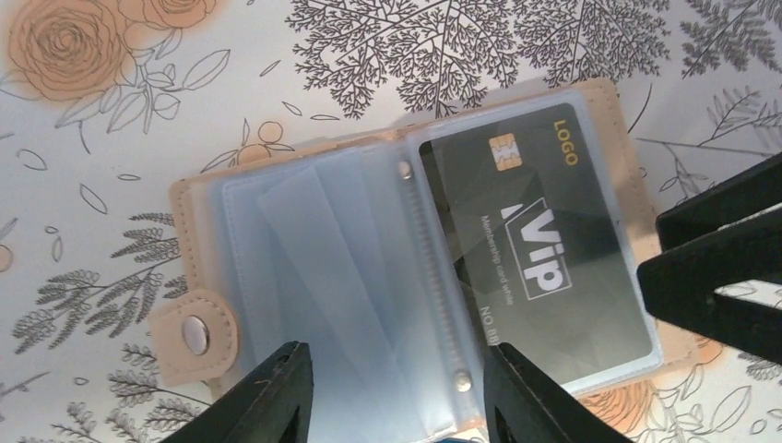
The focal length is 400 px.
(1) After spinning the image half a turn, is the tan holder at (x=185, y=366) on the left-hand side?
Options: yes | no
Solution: no
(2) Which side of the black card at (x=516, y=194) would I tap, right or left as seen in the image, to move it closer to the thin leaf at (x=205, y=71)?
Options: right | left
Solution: right
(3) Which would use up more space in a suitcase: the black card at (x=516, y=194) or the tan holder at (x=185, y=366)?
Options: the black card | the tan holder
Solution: the black card
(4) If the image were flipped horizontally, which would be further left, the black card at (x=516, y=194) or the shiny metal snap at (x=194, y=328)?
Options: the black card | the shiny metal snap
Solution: the black card
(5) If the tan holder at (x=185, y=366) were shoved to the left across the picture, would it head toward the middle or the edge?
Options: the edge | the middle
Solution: the edge
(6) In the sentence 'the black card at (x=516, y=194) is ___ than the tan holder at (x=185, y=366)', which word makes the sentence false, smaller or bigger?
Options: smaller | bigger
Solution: smaller
